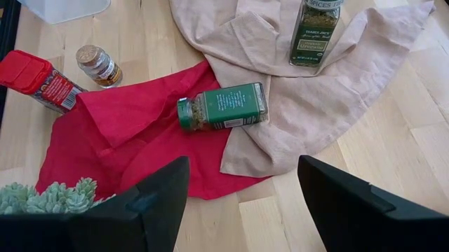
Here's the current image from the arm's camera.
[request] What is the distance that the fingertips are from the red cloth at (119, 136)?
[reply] 22.5 cm
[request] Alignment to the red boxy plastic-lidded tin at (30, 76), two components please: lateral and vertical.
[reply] left by 24.2 cm; up by 1.6 cm
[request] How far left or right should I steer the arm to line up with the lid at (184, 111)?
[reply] left by 5.9 cm
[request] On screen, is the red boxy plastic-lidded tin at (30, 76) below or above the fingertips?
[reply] above
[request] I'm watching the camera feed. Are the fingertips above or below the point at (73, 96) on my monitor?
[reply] below
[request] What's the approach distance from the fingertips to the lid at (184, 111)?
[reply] 17.6 cm
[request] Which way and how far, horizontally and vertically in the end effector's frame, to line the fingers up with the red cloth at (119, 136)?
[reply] left by 14.1 cm; down by 5.7 cm
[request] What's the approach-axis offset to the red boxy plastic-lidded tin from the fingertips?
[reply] 17.9 cm
